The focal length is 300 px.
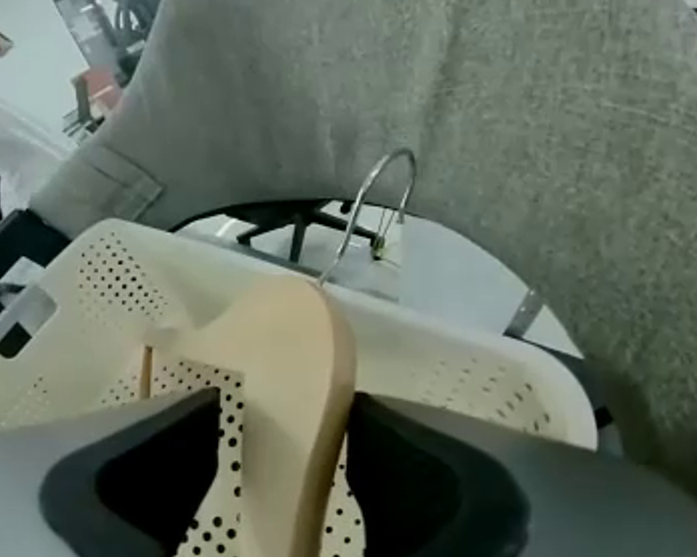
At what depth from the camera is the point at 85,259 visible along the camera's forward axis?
0.210 m

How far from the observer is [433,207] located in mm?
209

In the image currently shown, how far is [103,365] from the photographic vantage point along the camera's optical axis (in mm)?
247

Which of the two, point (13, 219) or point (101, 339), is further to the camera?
point (101, 339)

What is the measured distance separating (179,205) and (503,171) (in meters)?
0.268

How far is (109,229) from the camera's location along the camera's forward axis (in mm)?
215

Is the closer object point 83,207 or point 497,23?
point 497,23

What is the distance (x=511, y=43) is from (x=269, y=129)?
179mm

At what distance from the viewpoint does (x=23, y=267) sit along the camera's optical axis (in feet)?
0.597

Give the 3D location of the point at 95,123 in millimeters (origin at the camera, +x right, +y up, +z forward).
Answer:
(-2231, 1390, 1896)

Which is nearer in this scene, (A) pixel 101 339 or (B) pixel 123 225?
(B) pixel 123 225

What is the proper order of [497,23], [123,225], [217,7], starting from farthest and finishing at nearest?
[123,225] → [217,7] → [497,23]

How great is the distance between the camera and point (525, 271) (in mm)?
172

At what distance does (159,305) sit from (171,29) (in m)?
0.258

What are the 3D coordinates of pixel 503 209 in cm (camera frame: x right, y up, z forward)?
(8.8, 3.7, 16.4)

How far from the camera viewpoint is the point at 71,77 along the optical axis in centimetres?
186.1

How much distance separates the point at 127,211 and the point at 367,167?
8.80 inches

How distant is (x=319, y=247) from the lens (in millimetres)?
1318

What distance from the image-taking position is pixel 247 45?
175mm

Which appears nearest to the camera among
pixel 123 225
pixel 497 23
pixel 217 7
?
pixel 497 23

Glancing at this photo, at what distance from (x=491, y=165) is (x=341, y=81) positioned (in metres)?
0.112

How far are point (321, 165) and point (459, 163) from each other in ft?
0.362

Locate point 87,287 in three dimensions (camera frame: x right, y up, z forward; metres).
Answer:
(-0.240, -0.014, 0.217)
